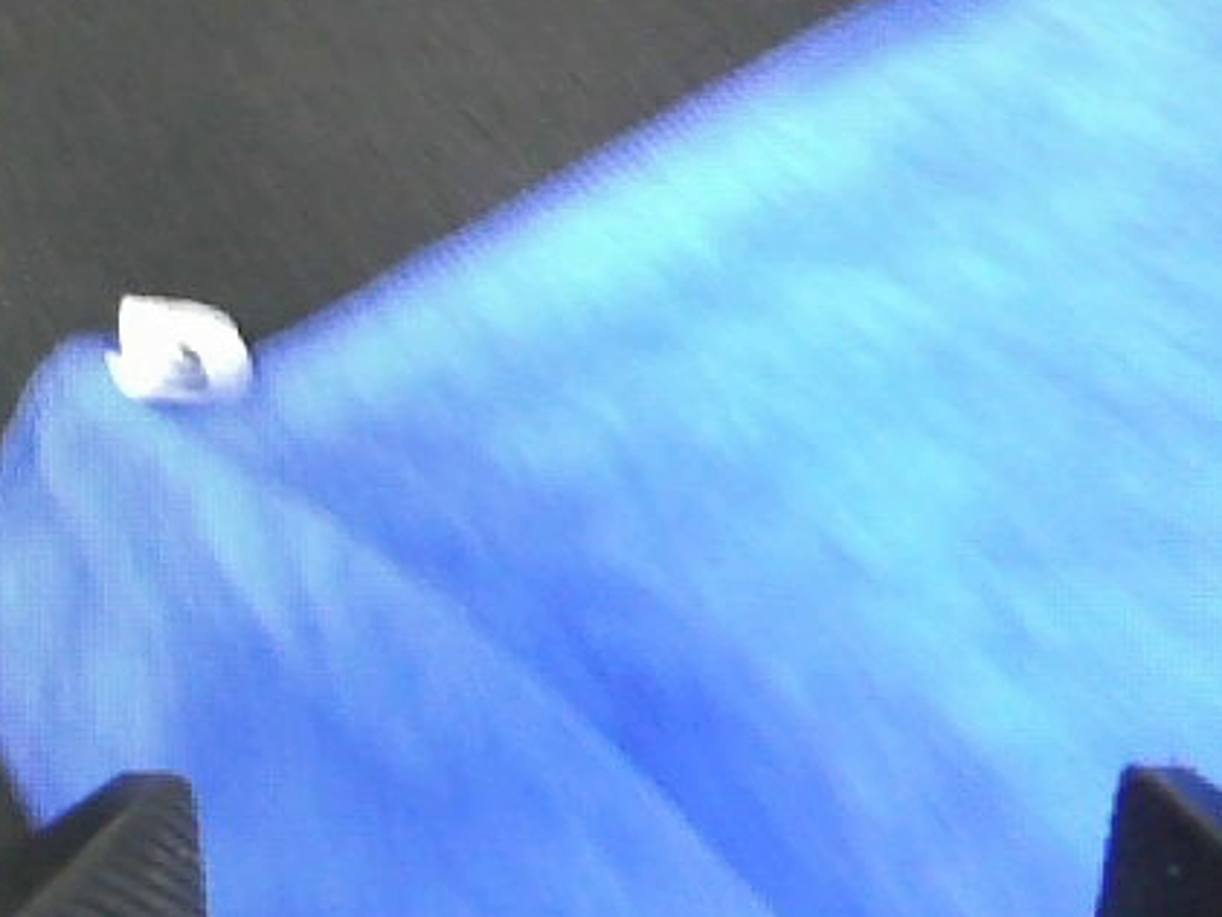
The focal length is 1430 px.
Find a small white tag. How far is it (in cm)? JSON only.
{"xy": [178, 346], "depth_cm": 24.2}
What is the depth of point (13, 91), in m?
0.281
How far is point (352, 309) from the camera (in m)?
0.265
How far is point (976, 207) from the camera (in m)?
0.276
